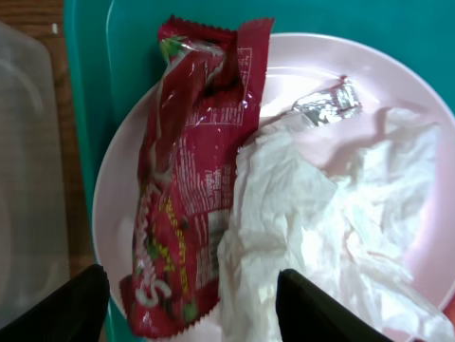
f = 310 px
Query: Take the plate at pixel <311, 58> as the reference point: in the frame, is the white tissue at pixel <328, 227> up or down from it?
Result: down
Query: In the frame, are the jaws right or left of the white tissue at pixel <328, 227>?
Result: left
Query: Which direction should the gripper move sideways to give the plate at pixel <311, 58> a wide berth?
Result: left
